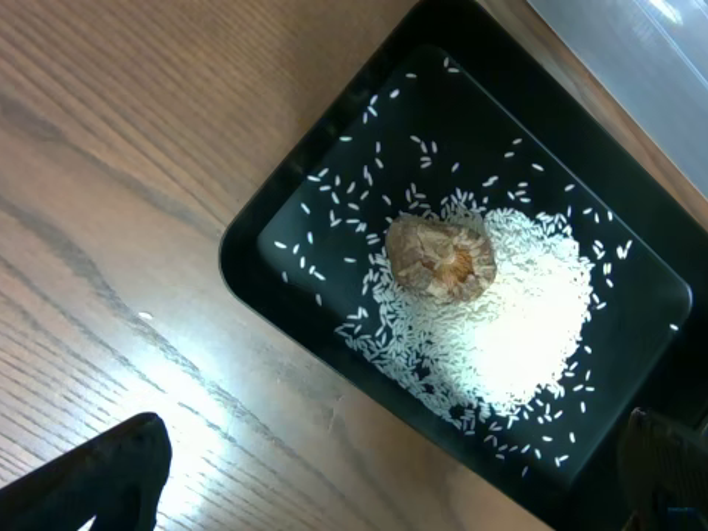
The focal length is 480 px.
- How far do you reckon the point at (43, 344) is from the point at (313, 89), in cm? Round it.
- About 19 centimetres.
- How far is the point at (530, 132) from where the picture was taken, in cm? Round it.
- About 28 centimetres.
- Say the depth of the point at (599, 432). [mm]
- About 295 millimetres.
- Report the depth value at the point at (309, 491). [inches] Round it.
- About 11 inches.
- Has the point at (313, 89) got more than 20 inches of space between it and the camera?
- No.
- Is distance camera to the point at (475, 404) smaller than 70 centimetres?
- Yes.
